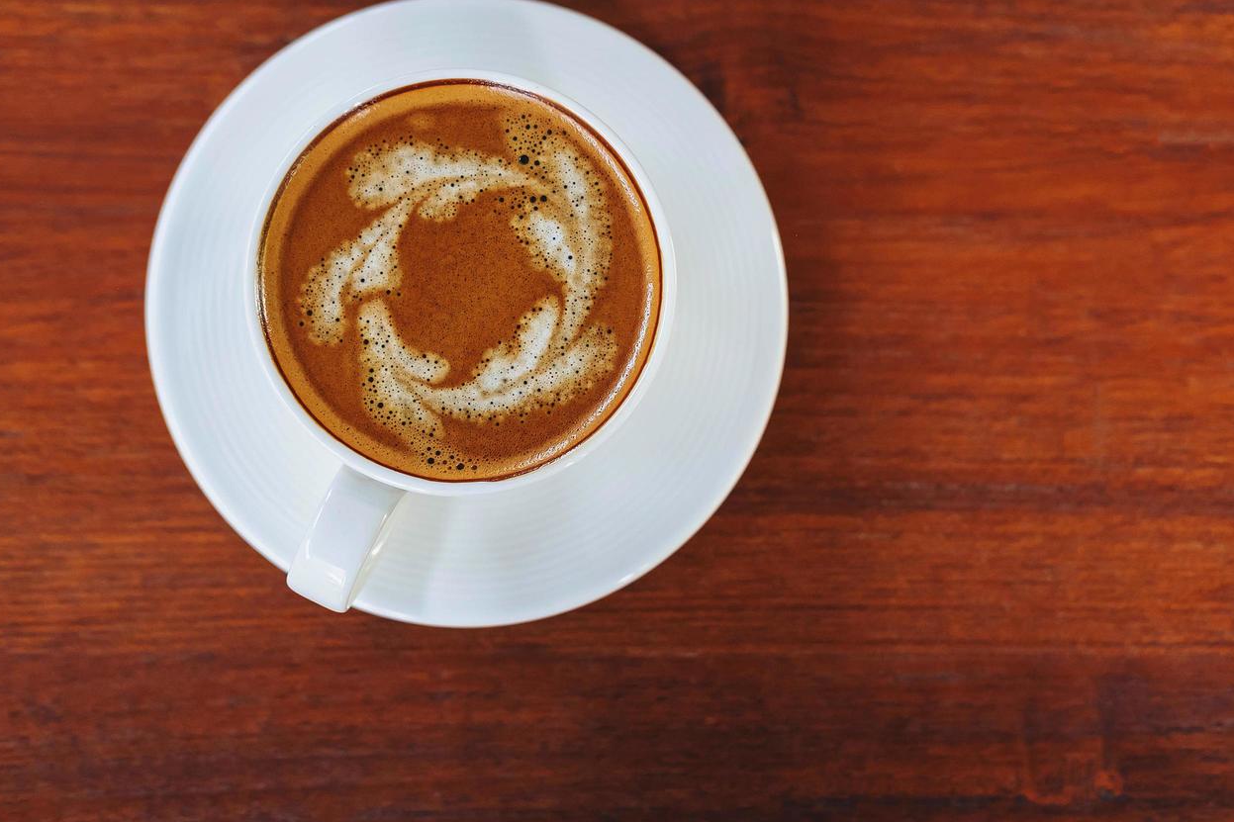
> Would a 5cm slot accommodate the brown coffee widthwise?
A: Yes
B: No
B: No
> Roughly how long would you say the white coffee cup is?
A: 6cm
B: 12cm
B: 12cm
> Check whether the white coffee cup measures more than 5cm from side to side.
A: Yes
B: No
A: Yes
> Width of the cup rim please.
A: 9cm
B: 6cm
A: 9cm
